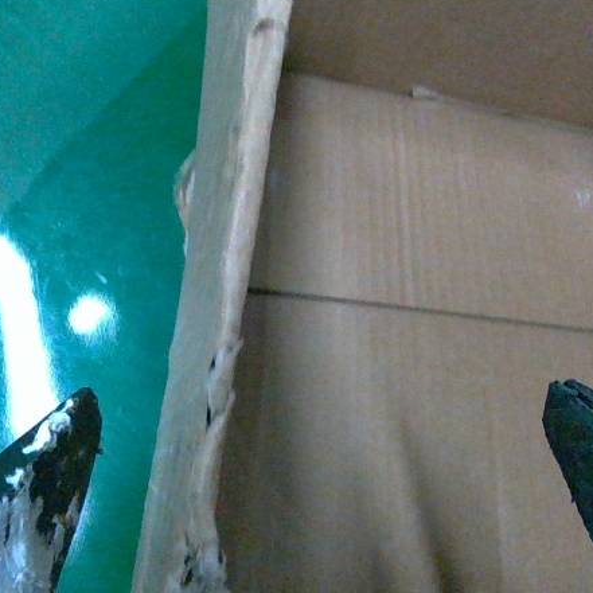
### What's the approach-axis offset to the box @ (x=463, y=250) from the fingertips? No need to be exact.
21 centimeters

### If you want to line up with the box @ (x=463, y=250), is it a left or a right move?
right

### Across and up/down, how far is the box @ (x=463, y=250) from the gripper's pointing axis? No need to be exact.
right: 10 centimeters, down: 7 centimeters

